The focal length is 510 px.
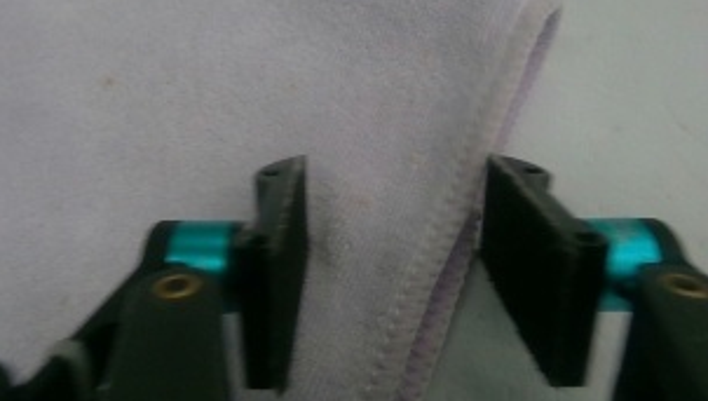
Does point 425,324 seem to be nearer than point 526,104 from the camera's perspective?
Yes

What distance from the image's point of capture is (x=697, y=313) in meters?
0.062

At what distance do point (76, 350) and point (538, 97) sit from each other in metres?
0.110

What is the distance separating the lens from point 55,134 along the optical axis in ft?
0.375

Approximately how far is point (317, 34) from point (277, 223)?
0.059 meters

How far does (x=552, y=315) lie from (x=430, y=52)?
6.1 centimetres

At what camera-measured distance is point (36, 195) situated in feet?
0.348

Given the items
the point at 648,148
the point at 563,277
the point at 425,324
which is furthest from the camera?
the point at 648,148

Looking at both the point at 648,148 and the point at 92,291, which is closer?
the point at 92,291

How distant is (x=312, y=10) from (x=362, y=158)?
4.2cm

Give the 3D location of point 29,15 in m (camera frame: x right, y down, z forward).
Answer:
(-0.088, -0.050, 0.134)

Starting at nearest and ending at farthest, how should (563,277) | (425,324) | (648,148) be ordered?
(563,277), (425,324), (648,148)

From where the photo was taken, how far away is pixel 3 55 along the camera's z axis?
0.127 m

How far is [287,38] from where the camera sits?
0.393 feet

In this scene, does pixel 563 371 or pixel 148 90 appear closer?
pixel 563 371

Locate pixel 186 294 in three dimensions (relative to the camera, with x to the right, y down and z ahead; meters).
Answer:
(-0.021, 0.012, 0.064)

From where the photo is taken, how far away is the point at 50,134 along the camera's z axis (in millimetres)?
114

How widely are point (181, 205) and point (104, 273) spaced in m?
0.019

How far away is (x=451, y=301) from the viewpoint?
0.091 metres

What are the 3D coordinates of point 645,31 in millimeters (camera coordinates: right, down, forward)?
(76, -44, 131)

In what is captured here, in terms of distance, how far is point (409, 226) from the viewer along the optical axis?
96mm

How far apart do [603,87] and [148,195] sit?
109 mm

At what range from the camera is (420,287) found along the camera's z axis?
91 mm
